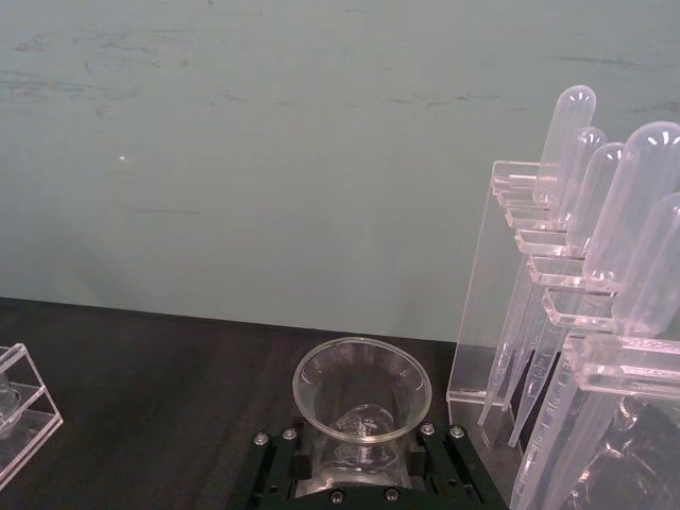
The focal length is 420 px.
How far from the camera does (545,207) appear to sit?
7.51 inches

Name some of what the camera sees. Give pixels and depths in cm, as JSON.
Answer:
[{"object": "pipette stand", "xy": [580, 318], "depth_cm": 12.5}]

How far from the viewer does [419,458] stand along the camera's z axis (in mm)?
132

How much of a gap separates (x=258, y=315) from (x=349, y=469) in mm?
656

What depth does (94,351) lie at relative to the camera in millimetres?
365

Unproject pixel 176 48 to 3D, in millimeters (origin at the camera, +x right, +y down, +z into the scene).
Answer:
(-209, -269, 538)

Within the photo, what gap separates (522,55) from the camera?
485 mm

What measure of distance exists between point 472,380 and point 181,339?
25.2 cm

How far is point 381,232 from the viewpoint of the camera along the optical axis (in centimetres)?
63.8

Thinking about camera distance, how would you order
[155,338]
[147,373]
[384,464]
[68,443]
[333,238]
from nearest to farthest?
[384,464], [68,443], [147,373], [155,338], [333,238]

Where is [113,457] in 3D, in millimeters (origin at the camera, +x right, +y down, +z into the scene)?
(-152, 136, 279)

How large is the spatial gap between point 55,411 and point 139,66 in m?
0.45

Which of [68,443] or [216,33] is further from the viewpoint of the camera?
[216,33]

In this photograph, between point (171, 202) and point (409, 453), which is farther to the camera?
point (171, 202)

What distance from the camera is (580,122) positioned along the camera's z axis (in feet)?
0.56

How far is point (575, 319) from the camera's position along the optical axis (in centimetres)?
12.5

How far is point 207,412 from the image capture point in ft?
1.02

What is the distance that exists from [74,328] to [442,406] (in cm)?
33.8
